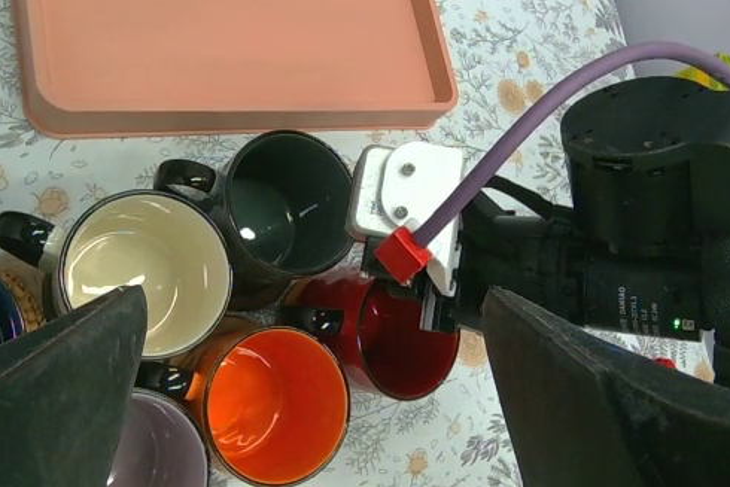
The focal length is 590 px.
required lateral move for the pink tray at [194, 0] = Left.
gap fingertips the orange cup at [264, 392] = 273 mm.
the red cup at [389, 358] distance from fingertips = 271 mm.
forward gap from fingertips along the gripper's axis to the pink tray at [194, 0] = 330 mm.
